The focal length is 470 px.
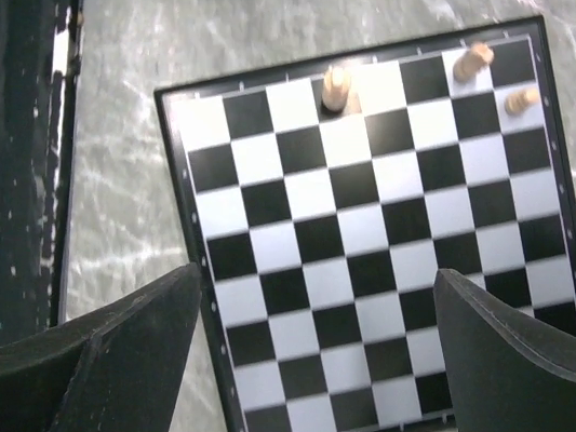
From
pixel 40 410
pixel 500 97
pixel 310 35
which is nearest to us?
pixel 40 410

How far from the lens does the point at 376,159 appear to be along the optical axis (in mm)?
328

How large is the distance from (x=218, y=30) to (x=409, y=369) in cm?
28.4

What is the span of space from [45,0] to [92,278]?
205 mm

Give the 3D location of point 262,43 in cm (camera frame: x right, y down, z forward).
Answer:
(-1.8, -12.6, 34.8)

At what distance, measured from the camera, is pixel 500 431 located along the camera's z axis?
0.086m

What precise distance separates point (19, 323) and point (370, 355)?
0.858 ft

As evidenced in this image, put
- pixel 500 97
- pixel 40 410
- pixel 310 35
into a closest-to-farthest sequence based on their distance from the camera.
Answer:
pixel 40 410
pixel 500 97
pixel 310 35

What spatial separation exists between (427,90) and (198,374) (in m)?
0.268

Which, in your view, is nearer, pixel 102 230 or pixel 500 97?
pixel 500 97

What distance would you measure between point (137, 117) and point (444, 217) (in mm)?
235

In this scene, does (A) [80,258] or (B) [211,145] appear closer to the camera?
(B) [211,145]

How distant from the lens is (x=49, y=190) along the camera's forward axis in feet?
1.190

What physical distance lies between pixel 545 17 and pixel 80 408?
0.381 metres

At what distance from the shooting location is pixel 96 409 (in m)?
0.089

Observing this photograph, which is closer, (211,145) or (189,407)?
(211,145)

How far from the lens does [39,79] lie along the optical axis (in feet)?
1.181

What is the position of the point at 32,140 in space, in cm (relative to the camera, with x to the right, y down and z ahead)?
(-18.6, -5.5, 36.2)

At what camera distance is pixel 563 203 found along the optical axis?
320mm

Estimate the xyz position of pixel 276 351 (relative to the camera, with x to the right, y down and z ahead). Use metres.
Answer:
(-0.008, 0.097, 0.338)

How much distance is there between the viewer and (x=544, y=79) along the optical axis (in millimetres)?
318

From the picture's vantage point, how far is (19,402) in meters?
0.069

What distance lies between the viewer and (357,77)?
327 mm
